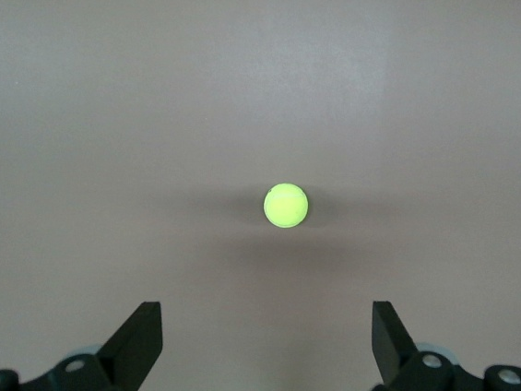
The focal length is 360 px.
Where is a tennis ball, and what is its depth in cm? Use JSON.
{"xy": [286, 202], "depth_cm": 45.4}
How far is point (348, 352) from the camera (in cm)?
60.2
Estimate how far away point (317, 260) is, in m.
0.578
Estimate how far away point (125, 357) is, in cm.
11.8
